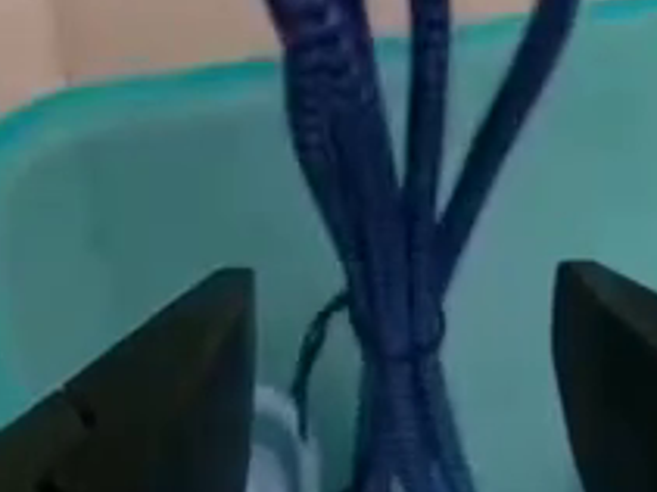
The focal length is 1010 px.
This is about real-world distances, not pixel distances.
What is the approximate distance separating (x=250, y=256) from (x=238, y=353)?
9.1 centimetres

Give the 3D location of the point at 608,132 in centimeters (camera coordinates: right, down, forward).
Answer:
(5.7, -2.3, 20.7)

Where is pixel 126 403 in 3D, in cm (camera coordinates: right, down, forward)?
(-1.5, 1.1, 7.3)

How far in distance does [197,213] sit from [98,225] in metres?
0.017

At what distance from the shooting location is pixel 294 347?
18.6 cm

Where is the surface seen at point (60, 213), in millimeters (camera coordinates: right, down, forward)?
(-45, -6, 168)

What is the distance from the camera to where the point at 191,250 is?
0.580 feet

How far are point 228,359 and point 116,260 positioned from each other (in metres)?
0.090

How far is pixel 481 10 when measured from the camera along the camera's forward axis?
194 mm

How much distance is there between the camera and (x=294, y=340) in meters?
0.185

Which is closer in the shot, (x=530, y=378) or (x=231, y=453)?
(x=231, y=453)

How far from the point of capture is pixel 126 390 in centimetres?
7.6

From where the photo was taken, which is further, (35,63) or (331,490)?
(331,490)

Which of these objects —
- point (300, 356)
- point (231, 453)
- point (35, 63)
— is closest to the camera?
point (231, 453)

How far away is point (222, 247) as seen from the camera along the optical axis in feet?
0.586

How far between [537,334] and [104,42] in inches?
4.05

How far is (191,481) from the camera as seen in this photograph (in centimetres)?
7.6

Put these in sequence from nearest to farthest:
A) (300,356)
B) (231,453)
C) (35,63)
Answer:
(231,453) < (35,63) < (300,356)

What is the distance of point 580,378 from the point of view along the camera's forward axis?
100 millimetres

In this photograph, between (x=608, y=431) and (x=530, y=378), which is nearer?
(x=608, y=431)

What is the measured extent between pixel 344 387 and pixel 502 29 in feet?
0.241

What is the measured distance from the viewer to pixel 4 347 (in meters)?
0.167
